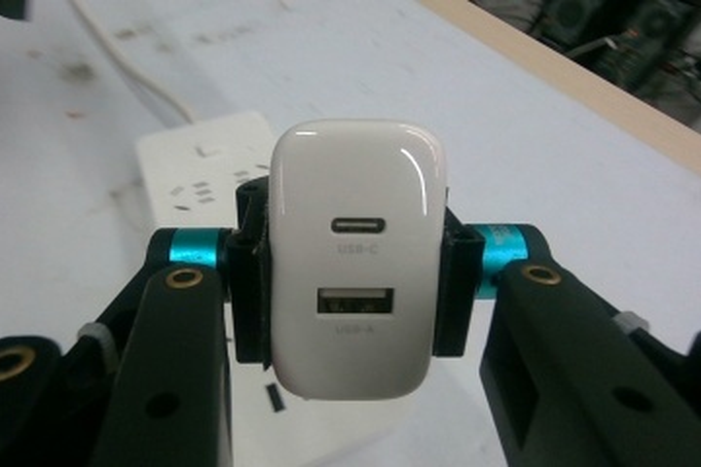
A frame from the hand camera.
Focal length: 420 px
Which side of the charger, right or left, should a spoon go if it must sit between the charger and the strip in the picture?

Left

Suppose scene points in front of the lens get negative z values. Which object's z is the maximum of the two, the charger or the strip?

The charger

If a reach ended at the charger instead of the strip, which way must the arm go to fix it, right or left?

Left

